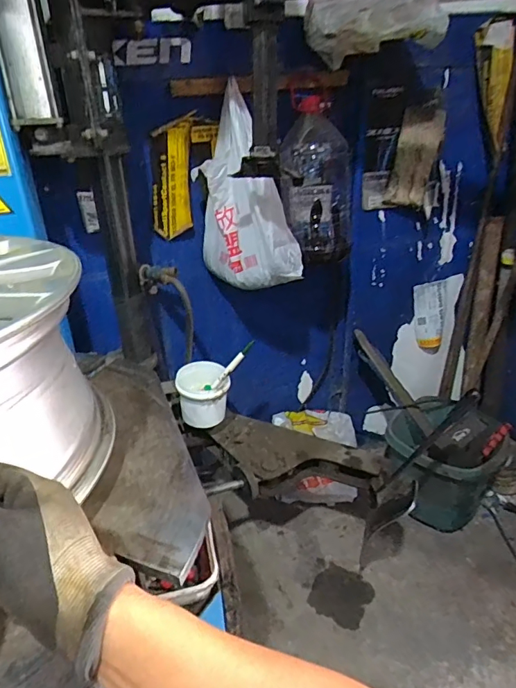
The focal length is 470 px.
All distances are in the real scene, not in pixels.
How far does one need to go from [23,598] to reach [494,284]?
1337 mm

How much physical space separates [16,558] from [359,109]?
3.657 ft

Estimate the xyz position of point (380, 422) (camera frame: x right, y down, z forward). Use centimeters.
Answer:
(38.4, 24.5, 147.3)

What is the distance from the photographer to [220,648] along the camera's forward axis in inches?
11.61

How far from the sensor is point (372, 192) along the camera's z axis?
1.177 metres

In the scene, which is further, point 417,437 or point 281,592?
point 417,437

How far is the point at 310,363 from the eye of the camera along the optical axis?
4.458ft

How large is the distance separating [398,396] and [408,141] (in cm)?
67.4

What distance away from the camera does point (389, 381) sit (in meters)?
1.328

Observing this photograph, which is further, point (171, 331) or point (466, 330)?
point (466, 330)

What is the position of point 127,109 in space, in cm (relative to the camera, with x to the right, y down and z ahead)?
(-27.3, -49.2, 98.6)

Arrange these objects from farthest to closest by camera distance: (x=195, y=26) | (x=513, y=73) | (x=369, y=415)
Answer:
(x=369, y=415), (x=513, y=73), (x=195, y=26)

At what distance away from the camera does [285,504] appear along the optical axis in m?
1.367

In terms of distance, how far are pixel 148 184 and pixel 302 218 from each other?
1.181ft

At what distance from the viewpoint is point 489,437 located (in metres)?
1.225

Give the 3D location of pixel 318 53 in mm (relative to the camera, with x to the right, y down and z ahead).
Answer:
(125, -599, 968)

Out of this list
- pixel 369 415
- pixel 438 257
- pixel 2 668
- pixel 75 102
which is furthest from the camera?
pixel 369 415

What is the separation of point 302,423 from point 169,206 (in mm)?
714

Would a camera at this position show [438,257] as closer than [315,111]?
No

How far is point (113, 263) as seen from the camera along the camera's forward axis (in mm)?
993

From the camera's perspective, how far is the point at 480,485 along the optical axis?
1.188 metres

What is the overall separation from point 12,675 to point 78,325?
940 millimetres

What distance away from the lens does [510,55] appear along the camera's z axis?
3.579ft
